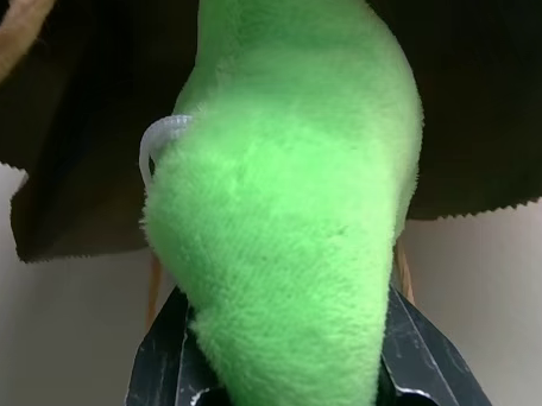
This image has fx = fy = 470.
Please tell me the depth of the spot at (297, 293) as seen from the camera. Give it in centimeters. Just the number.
5.5
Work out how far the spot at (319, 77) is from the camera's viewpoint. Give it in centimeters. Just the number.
6.9
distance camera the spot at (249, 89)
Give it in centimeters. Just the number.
6.7
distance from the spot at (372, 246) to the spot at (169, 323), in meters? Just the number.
0.033
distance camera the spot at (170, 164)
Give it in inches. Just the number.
2.4
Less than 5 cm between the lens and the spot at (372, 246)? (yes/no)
No
